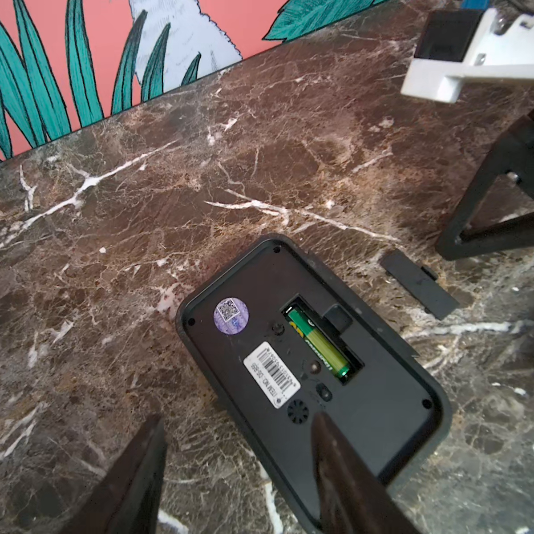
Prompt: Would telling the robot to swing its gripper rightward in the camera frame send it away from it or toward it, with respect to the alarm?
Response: toward it

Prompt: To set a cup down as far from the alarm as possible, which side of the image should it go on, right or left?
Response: left

